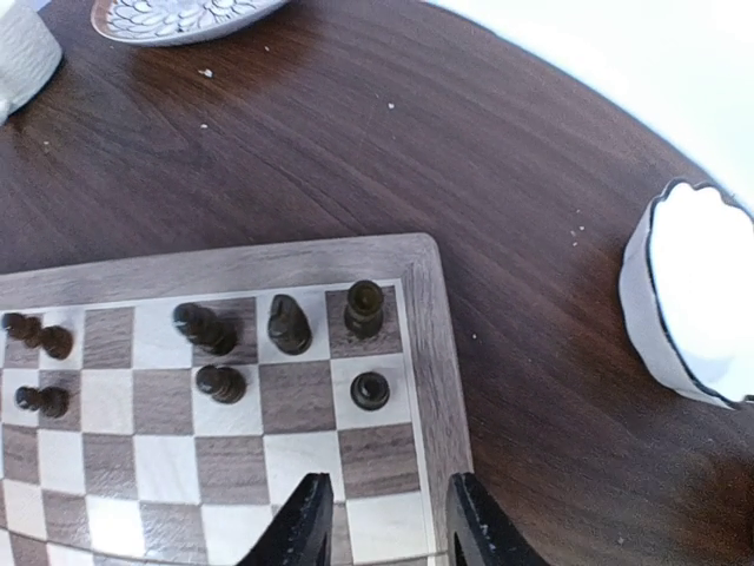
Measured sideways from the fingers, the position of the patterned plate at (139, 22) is 214 mm left.
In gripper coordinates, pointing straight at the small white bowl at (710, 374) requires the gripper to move down.
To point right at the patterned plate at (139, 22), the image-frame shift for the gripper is up.
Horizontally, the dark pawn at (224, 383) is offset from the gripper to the left.
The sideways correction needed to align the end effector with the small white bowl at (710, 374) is 201 mm right.
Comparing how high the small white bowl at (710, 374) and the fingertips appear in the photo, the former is higher.
